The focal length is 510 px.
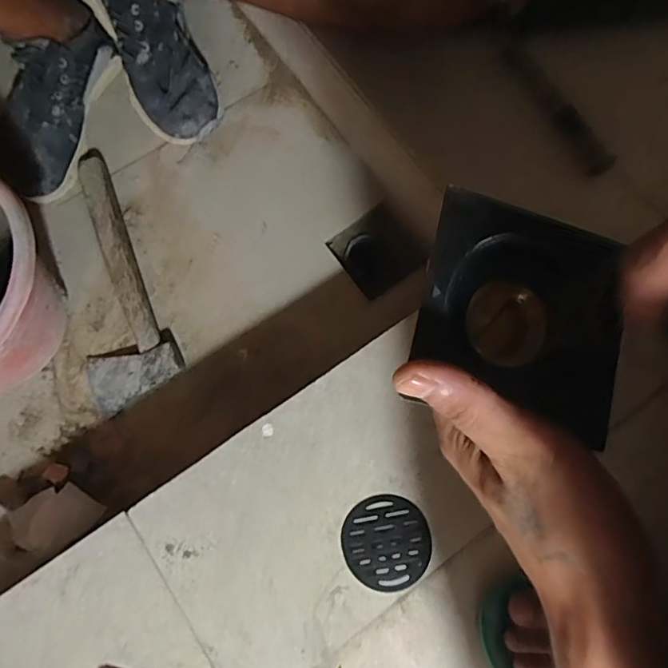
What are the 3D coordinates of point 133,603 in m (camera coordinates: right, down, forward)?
(-0.170, 0.229, 0.430)

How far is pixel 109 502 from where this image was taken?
0.553 m

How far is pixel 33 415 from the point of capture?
598 millimetres

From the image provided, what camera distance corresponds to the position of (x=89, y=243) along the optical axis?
66.2cm

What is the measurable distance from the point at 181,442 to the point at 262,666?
0.804 feet

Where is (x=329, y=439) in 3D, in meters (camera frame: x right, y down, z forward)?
(-0.004, 0.097, 0.470)

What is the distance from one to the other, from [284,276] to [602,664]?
1.722 ft

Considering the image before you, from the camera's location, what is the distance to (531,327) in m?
0.247

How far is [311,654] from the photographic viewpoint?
42.1 centimetres

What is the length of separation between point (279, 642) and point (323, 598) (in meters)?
0.049

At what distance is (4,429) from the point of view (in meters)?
0.596

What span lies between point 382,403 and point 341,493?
89 millimetres

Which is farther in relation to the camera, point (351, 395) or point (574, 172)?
point (574, 172)

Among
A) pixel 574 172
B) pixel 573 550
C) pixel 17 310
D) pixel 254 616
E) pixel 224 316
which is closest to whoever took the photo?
pixel 573 550

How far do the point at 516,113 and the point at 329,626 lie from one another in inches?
21.28

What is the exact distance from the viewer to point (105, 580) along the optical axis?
0.434 metres

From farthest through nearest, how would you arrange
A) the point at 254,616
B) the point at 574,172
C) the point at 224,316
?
the point at 224,316 > the point at 574,172 > the point at 254,616

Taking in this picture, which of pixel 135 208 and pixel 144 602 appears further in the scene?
pixel 135 208

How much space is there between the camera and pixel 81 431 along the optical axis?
59.2 cm

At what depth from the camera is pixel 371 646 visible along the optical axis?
424mm

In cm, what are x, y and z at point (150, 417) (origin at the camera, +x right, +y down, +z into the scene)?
(-21.4, 9.7, 59.1)

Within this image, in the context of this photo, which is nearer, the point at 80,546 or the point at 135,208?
the point at 80,546

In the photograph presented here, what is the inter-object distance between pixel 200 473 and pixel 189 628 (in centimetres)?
12.5
